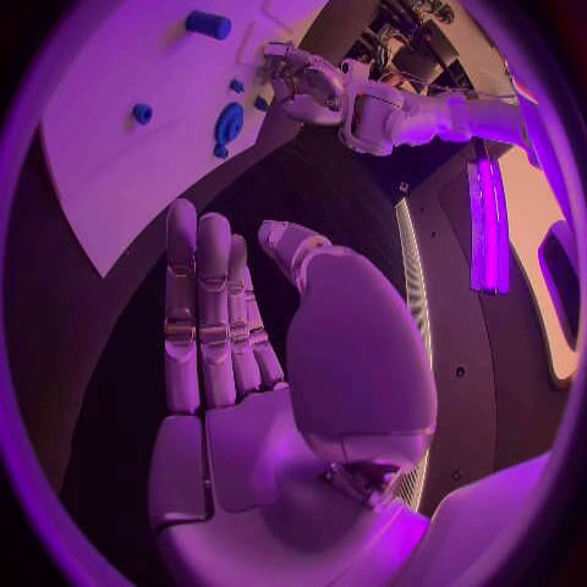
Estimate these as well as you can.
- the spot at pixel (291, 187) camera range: 111.3 cm
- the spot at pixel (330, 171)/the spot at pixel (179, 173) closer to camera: The spot at pixel (179, 173)
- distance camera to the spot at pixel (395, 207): 225.4 cm
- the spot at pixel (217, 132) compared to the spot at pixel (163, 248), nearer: The spot at pixel (217, 132)
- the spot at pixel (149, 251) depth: 21.1 cm
